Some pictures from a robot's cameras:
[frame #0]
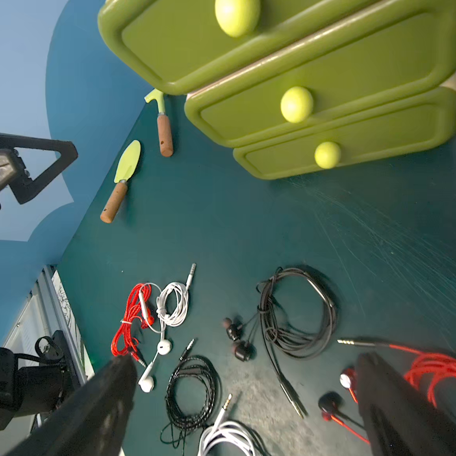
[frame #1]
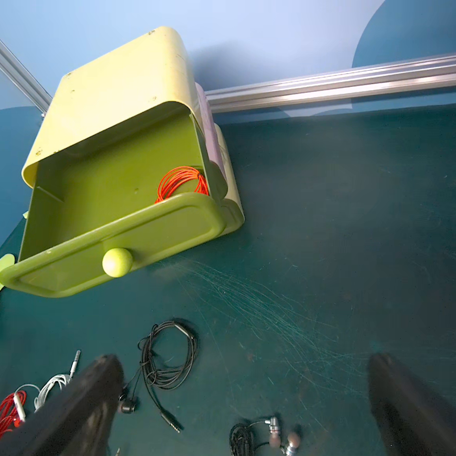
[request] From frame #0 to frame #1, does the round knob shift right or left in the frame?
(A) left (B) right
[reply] A
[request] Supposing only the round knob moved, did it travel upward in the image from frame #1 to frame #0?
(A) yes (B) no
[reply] A
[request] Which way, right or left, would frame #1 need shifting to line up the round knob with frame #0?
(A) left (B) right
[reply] B
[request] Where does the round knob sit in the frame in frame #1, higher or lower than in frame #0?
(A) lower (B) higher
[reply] A
